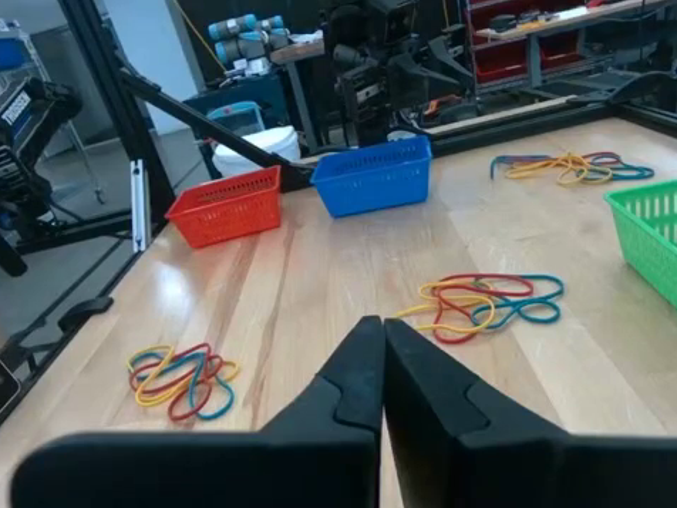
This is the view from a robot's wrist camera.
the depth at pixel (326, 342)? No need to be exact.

Roughly 38 centimeters

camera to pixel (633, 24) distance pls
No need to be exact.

Roughly 307 centimeters

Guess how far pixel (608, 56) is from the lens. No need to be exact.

Roughly 318 centimeters

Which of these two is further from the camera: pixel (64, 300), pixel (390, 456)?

Pixel (64, 300)

